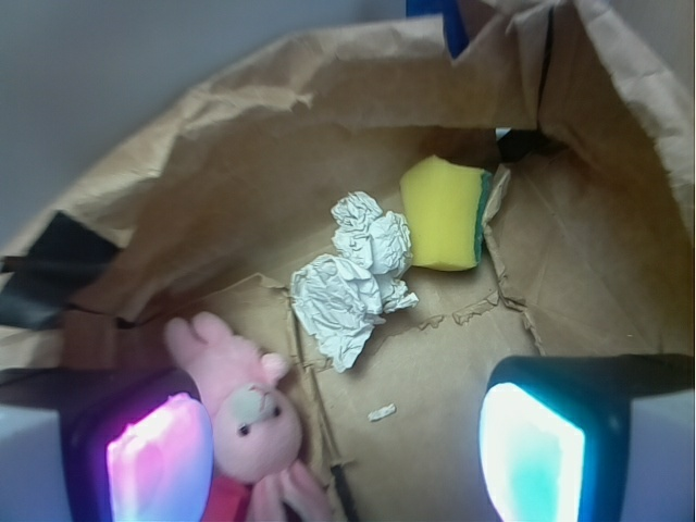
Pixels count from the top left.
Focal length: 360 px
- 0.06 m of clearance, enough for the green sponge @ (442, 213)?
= Yes
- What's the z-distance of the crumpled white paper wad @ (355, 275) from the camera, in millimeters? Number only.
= 141
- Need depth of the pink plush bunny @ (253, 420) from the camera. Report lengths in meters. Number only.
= 0.140
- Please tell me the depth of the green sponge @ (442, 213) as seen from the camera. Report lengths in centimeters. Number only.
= 16.8
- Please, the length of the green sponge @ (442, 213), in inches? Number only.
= 2.0
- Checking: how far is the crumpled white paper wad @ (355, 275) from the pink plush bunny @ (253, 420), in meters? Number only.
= 0.070
